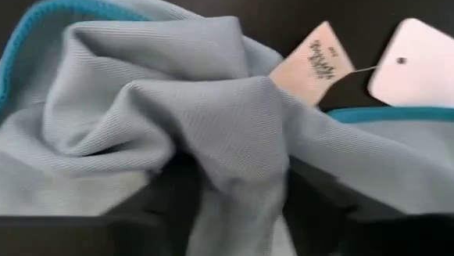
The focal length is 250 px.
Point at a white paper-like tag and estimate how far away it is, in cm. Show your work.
Position in the image: (317, 64)
Opposite edges: (297, 47), (330, 85)
Apparent span = sqrt((330 - 297)**2 + (85 - 47)**2) = 50 px
True span ~ 2.1 cm
Distance from the camera = focal length * true span / apparent span = 250 * 2.1 / 50 = 10.5 cm
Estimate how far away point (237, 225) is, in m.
0.091
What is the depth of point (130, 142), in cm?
8.8
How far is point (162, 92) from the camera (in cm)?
8.5
